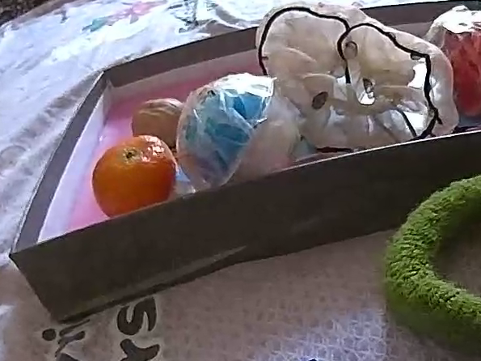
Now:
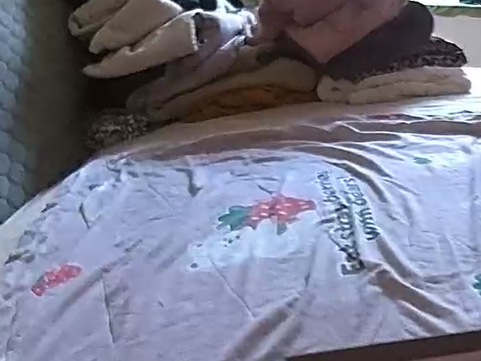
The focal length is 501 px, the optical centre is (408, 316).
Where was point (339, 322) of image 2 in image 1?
hidden
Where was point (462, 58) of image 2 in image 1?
out of view
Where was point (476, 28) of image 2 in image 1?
out of view
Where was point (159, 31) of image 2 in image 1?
out of view
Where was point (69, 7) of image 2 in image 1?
out of view
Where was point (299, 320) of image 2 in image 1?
hidden
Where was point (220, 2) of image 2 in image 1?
out of view
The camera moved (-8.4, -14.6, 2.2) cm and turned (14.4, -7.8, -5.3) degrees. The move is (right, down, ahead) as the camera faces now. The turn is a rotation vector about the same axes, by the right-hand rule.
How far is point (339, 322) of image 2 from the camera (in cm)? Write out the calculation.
Match in image 1: hidden, so can't triangulate
Depth by eye: about 40.4 cm
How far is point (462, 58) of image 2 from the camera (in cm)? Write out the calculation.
Match in image 1: out of view, so can't triangulate
Depth by eye: about 118.5 cm
